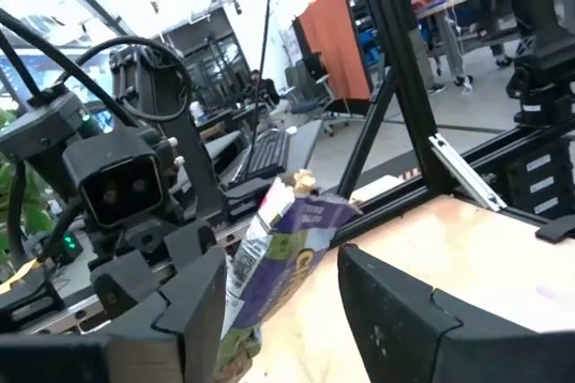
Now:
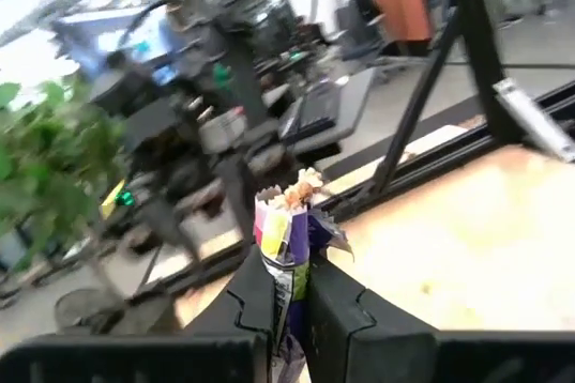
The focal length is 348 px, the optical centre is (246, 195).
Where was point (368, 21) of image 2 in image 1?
[316, 80]
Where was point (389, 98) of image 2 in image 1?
[334, 150]
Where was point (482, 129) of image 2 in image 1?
[418, 180]
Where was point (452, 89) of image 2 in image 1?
[389, 145]
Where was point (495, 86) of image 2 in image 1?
[429, 138]
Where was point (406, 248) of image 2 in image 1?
hidden
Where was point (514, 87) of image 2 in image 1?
[443, 141]
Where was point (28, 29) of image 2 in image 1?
out of view
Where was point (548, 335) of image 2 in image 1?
on the gripper
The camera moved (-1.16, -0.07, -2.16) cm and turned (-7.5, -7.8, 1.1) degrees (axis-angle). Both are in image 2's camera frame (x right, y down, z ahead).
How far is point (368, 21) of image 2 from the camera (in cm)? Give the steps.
Same point in image 1: (316, 80)
Lens distortion: small
Corrected for the turn = (316, 80) rotated by (7.5, 7.8, -1.1) degrees = (370, 19)
Shift in x = 370 - 368 = 2 px, too small to triangulate
Depth ≈ 394.9 cm
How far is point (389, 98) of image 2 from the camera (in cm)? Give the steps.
Same point in image 1: (334, 150)
Lens distortion: small
Corrected for the turn = (334, 150) rotated by (7.5, 7.8, -1.1) degrees = (388, 97)
Shift in x = 388 - 389 = -1 px, too small to triangulate
Depth ≈ 355.4 cm
